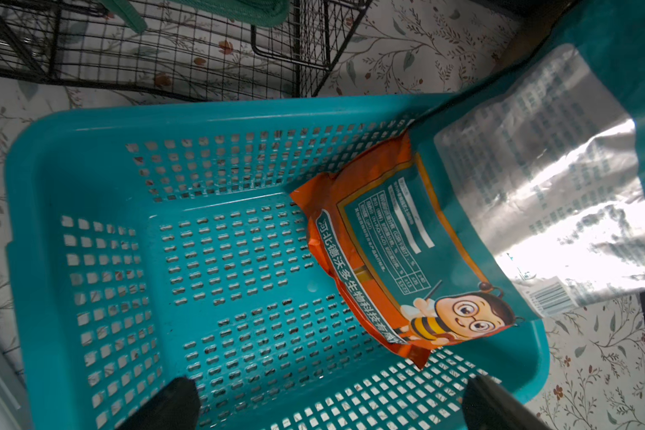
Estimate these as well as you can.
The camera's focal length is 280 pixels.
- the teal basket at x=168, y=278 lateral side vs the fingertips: left
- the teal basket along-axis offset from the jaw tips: 143 mm
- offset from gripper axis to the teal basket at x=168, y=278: left by 140 mm, down by 62 mm
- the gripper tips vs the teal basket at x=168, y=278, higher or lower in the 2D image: lower
